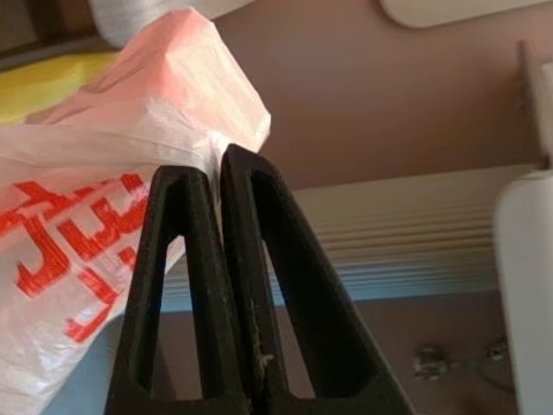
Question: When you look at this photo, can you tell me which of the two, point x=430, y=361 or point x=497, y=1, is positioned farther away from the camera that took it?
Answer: point x=430, y=361

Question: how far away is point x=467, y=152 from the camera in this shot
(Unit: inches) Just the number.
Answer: 46.3

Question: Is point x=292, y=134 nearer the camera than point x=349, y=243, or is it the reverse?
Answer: point x=349, y=243

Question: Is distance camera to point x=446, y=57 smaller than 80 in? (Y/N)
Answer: Y

